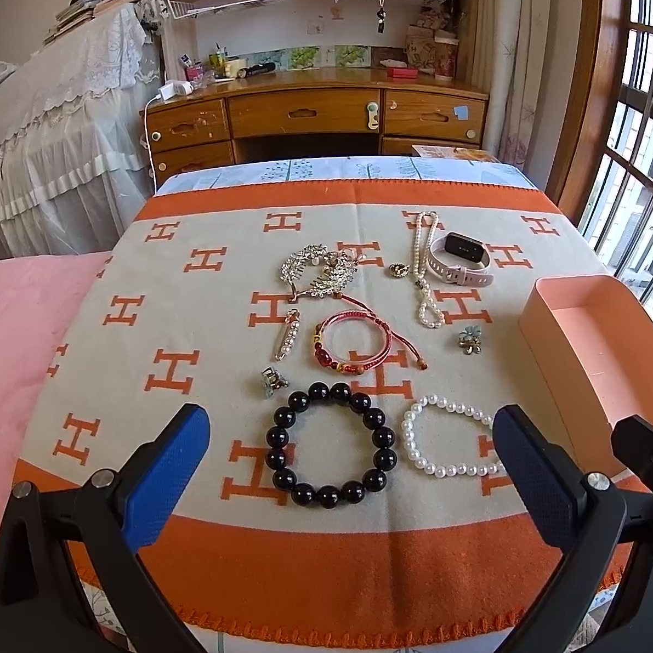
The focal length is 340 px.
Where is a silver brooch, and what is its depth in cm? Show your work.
Pixel: (338, 268)
Opposite edges: (280, 278), (357, 264)
Span in the image = √((357 - 280)² + (278 - 264)²) = 78 px
True span ≈ 7.9 cm
Distance from the camera = focal length × true span / span in the image = 340 × 7.9 / 78 = 34.4 cm
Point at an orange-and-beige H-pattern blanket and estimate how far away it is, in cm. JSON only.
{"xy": [180, 319], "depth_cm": 29.5}
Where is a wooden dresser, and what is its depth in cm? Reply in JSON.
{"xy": [268, 117], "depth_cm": 93.0}
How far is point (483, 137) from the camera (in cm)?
94.1
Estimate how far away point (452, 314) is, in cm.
29.6
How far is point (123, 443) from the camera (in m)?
0.208
